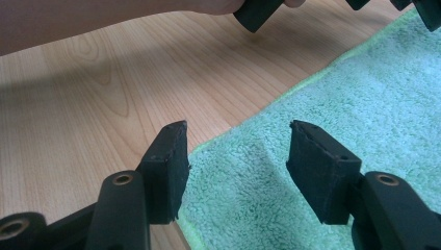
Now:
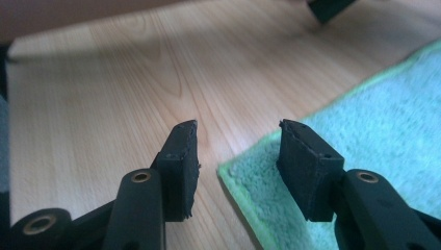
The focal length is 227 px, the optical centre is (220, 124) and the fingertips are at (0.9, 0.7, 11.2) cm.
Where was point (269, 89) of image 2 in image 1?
[208, 102]
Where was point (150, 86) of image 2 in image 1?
[99, 110]
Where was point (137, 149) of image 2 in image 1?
[85, 169]
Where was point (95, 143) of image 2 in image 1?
[45, 167]
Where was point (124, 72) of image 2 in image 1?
[75, 97]
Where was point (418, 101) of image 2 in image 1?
[332, 104]
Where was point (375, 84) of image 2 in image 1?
[299, 90]
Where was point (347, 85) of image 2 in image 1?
[277, 94]
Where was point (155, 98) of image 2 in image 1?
[104, 120]
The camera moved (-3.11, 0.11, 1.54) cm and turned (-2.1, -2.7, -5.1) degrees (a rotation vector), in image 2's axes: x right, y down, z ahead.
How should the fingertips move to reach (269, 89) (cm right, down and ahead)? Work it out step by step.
Match in image 1: (208, 102)
Lens distortion: small
With the camera's turn undone = (208, 102) rotated by (2.1, 2.7, 5.1) degrees = (221, 93)
Parallax in x = 221 - 269 = -48 px
Pixels from centre = 221 - 220 = 1 px
Depth = (focal length * move right - pixels from centre * move ahead) / parallax = (227 * (-3.11) - 1 * 1.54) / (-48) = (-705.97 - 1.54) / (-48) = -707.51 / (-48) = 14.7 cm
Right of the camera = (x - centre x) * depth / focal length = (269 - 220) * 14.7 / 227 = 3.2 cm
Down from the camera = (y - centre y) * depth / focal length = (89 - 124) * 14.7 / 227 = -2.3 cm
Offset = (right, down, depth) - fingertips = (3.2, -2.3, 14.7) - (0.9, 0.7, 11.2) = (2.3, -3.0, 3.5) cm
Between the fingers? no
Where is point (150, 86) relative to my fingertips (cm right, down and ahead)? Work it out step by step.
Match in image 1: (99, 110)
Lens distortion: small
With the camera's turn undone = (99, 110) rotated by (2.1, 2.7, 5.1) degrees = (114, 92)
Parallax in x = 114 - 150 = -36 px
Pixels from centre = 114 - 220 = -106 px
Depth = (focal length * move right - pixels from centre * move ahead) / parallax = (227 * (-3.11) - (-106) * 1.54) / (-36) = (-705.97 - (-163.24)) / (-36) = -542.73 / (-36) = 15.1 cm
Right of the camera = (x - centre x) * depth / focal length = (150 - 220) * 15.1 / 227 = -4.7 cm
Down from the camera = (y - centre y) * depth / focal length = (86 - 124) * 15.1 / 227 = -2.5 cm
Offset = (right, down, depth) - fingertips = (-4.7, -2.5, 15.1) - (0.9, 0.7, 11.2) = (-5.6, -3.2, 3.9) cm
Between the fingers? no
